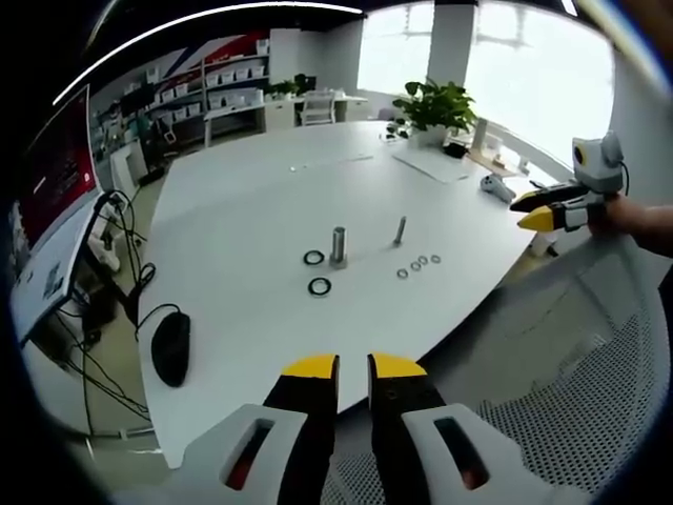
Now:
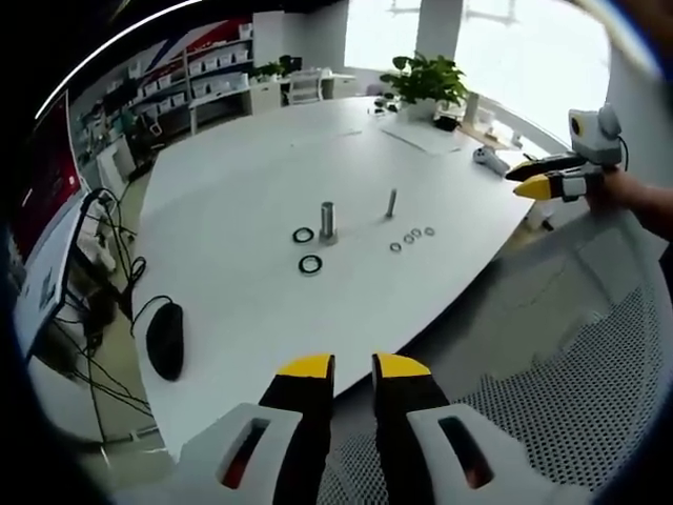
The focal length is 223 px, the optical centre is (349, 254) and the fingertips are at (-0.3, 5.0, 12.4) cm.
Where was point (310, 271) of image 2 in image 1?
[319, 293]
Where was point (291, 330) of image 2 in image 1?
[298, 348]
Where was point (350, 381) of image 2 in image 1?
[352, 400]
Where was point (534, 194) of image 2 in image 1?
[537, 226]
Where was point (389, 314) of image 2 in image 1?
[394, 337]
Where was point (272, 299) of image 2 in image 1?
[280, 317]
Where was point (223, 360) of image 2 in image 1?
[228, 370]
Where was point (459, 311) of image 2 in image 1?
[461, 337]
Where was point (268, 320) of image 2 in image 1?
[275, 336]
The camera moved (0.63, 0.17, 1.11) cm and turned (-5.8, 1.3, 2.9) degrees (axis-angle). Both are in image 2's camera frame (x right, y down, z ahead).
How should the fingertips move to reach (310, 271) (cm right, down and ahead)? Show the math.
Same point in image 1: (319, 293)
Lens distortion: small
Corrected for the turn = (319, 293) rotated by (5.8, -1.3, -2.9) degrees = (316, 272)
Disparity in x = 316 − 310 = 6 px, too small to triangulate
Depth by eye ≈ 31.8 cm
Right of the camera = (x − centre x) × depth ÷ focal length = (310 − 349) × 31.8 ÷ 223 = -5.6 cm
Down from the camera = (y − centre y) × depth ÷ focal length = (271 − 254) × 31.8 ÷ 223 = 2.4 cm
Offset = (right, down, depth) − fingertips = (-5.6, 2.4, 31.8) − (-0.3, 5.0, 12.4) = (-5.3, -2.6, 19.4) cm
If I closed now, would that point be between the fingertips? no
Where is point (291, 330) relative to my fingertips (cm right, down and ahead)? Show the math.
Same point in image 1: (298, 348)
Lens distortion: small
Corrected for the turn = (298, 348) rotated by (5.8, -1.3, -2.9) degrees = (299, 325)
Disparity in x = 299 − 291 = 8 px, too small to triangulate
Depth by eye ≈ 26.1 cm
Right of the camera ≈ -7.3 cm
Down from the camera ≈ 9.5 cm
Offset = (right, down, depth) − fingertips = (-7.3, 9.5, 26.1) − (-0.3, 5.0, 12.4) = (-7.0, 4.5, 13.7) cm
If I closed now, would that point be between the fingertips? no
